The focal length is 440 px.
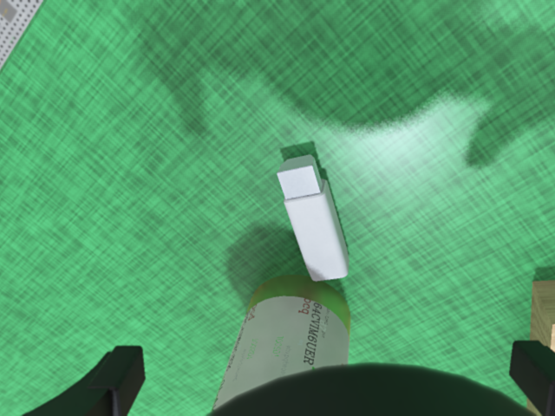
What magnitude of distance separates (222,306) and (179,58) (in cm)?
12.0

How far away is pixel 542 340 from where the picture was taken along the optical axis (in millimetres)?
177

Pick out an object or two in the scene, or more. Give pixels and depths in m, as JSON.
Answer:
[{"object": "plug", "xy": [314, 218], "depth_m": 0.170}]

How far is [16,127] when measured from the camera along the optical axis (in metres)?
0.192

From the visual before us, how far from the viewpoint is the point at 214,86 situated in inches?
6.54

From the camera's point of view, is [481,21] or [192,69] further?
[192,69]

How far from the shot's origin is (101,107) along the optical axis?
180mm

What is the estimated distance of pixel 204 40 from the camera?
0.158m

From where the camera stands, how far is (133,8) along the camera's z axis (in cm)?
15.7

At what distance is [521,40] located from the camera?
13.9 cm

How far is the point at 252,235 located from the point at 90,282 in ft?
0.313

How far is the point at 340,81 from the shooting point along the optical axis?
6.14 inches

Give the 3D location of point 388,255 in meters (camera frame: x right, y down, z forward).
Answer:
(0.048, 0.020, 0.189)

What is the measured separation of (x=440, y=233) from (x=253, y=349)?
87 mm

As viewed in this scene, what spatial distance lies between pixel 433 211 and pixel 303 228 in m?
0.052

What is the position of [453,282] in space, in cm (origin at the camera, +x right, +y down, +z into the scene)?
(7.6, 3.2, 19.0)
